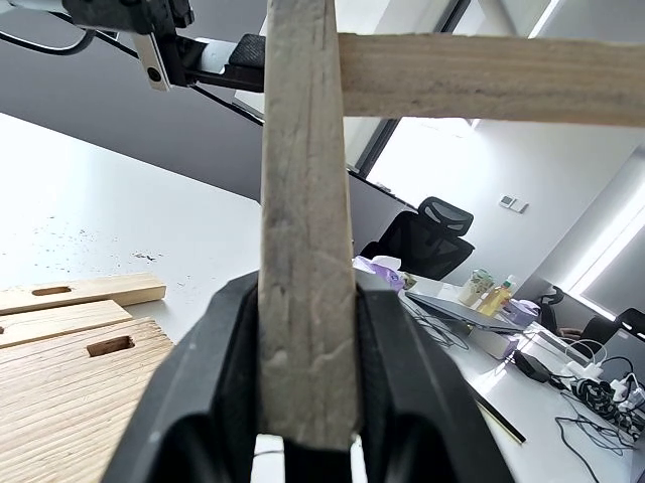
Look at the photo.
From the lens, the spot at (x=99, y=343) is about 26.2 cm away.
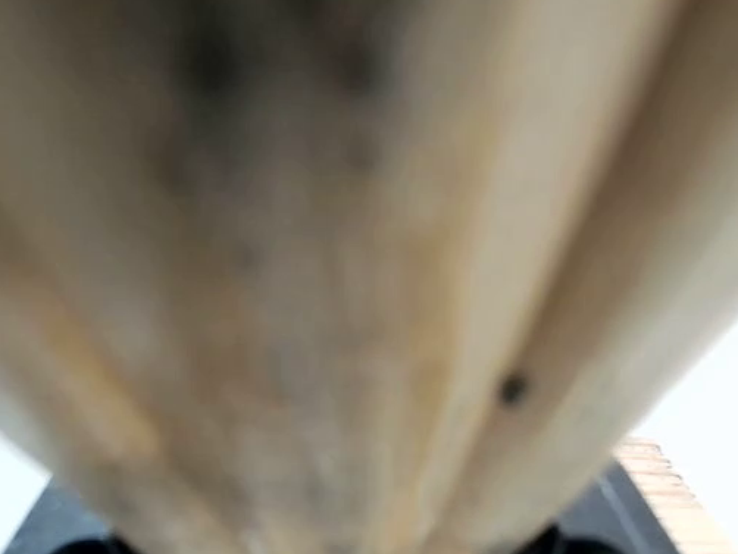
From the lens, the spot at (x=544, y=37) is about 3.9 cm away.
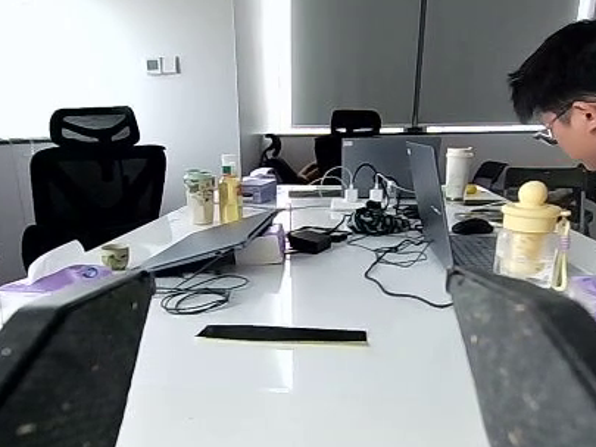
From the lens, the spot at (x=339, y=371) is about 48.4 cm away.
